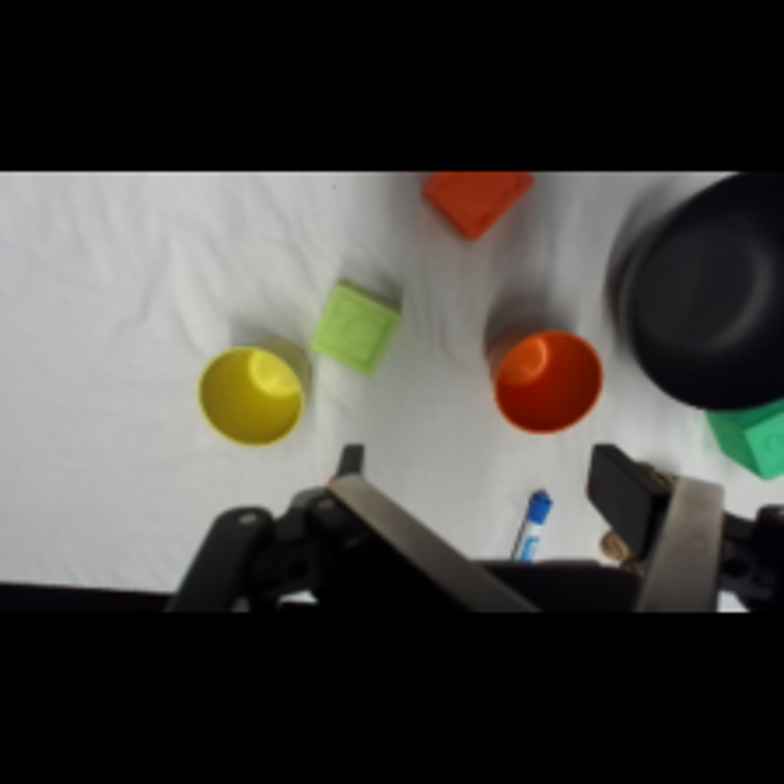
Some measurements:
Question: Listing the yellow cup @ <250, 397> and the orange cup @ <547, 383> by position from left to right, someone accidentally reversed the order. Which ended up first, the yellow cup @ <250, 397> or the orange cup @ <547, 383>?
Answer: The orange cup.

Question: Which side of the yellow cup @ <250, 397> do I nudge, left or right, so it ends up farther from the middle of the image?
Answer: Right.

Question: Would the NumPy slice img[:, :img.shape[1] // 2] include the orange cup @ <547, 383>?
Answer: No.

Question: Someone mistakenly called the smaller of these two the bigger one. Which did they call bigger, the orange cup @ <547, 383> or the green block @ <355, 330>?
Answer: The green block.

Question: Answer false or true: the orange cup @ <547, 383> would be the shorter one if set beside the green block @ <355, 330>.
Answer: False.

